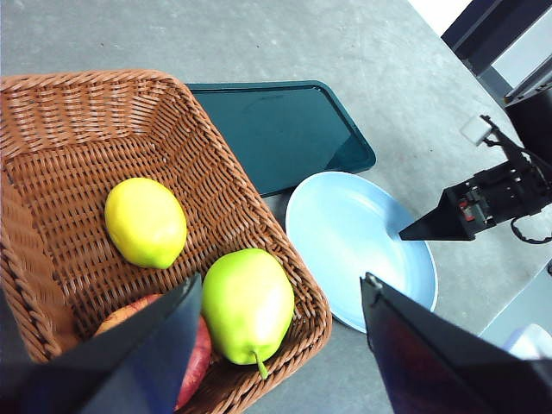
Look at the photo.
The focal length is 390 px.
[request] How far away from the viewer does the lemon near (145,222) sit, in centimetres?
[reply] 28.9 cm or so.
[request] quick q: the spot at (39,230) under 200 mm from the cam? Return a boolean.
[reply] false
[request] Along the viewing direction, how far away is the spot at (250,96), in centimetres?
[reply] I'd say 51.4 cm.
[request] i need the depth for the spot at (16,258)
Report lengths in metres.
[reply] I'd say 0.235 m.
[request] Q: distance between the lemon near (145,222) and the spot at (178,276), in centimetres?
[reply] Just about 6.5 cm.
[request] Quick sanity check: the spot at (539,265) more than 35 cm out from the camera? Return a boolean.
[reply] true
